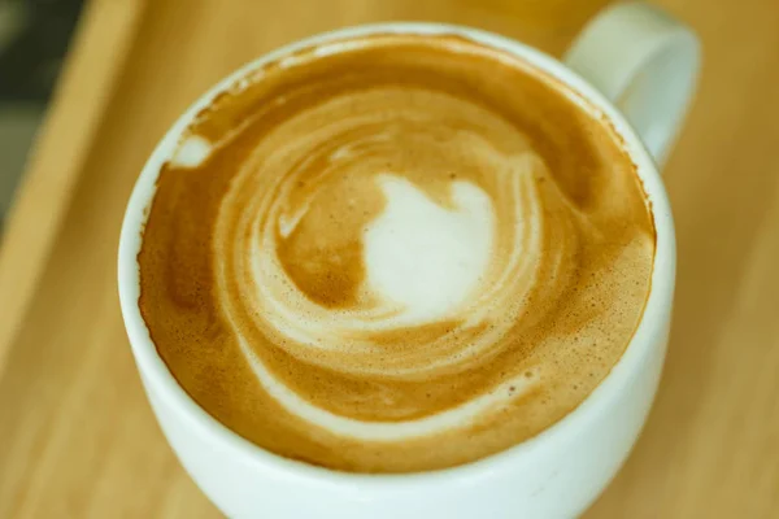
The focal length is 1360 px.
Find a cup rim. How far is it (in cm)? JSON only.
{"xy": [449, 474], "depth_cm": 20.7}
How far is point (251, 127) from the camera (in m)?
0.259
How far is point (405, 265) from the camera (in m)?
0.238
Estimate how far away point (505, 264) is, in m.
0.237
